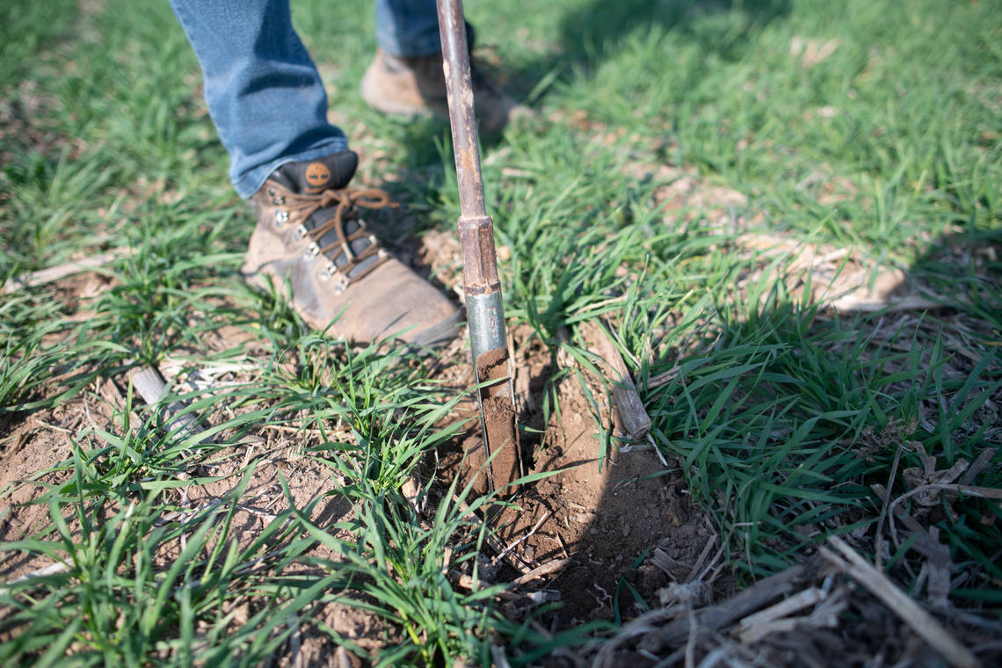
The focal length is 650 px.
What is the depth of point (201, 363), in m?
0.730
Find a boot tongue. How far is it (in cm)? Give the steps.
Pixel: (317, 173)
Edges: (276, 180), (358, 165)
Span in pixels = √((358 - 276)² + (180 - 165)²) = 83 px
True span ≈ 9.9 cm
Distance from the camera = focal length × true span / span in pixels = 650 × 9.9 / 83 = 77.5 cm
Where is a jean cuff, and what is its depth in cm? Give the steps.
Pixel: (266, 170)
Edges: (234, 188), (347, 138)
Span in pixels = √((347 - 234)² + (188 - 138)²) = 124 px
True span ≈ 14.6 cm
Distance from the camera = focal length × true span / span in pixels = 650 × 14.6 / 124 = 76.5 cm
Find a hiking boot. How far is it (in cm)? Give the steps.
Pixel: (341, 257)
Edges: (265, 184), (435, 345)
Span in pixels = √((435 - 265)² + (345 - 184)²) = 234 px
True span ≈ 27.9 cm
Distance from the camera = focal length × true span / span in pixels = 650 × 27.9 / 234 = 77.5 cm
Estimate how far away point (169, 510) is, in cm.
58.8
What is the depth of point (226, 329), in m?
0.787
